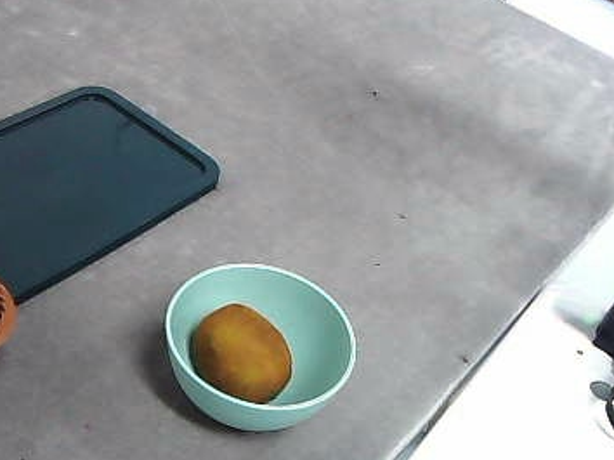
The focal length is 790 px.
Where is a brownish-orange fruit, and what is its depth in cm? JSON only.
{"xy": [243, 356], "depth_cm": 48.6}
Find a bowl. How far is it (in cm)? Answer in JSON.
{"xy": [316, 330], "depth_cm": 52.7}
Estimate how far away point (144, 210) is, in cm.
61.8
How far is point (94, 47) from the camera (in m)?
0.769
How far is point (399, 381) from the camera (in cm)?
55.6
